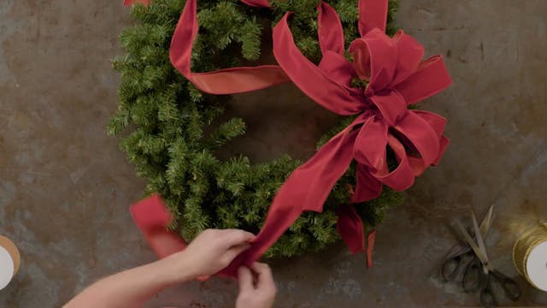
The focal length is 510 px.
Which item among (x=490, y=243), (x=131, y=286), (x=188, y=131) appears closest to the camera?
(x=131, y=286)

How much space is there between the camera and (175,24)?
123cm

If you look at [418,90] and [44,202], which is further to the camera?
[44,202]

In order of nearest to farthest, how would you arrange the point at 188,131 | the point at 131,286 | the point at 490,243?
the point at 131,286
the point at 188,131
the point at 490,243

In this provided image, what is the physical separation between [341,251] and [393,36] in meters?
0.62

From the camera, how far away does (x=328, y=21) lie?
1.18m

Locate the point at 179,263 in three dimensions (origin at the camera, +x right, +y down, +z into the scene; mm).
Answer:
(-192, 223, 1031)

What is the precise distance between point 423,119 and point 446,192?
39 cm

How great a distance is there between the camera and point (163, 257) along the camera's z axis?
4.25 ft

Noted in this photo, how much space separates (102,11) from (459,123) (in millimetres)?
1058

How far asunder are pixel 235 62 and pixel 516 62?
79cm

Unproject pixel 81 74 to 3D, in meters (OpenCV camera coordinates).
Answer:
(-0.55, -0.23, 1.45)

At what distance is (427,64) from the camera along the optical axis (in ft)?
3.80

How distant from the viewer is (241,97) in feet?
4.66

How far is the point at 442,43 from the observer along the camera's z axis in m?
1.42

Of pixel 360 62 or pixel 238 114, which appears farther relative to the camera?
pixel 238 114

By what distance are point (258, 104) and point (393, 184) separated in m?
0.47

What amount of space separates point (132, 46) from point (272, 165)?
440mm

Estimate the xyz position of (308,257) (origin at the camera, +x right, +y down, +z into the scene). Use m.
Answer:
(0.10, 0.30, 1.47)

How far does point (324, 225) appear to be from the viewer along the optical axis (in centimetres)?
121

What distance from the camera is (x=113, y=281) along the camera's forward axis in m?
1.03

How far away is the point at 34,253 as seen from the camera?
1497 millimetres

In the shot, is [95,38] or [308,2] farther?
[95,38]
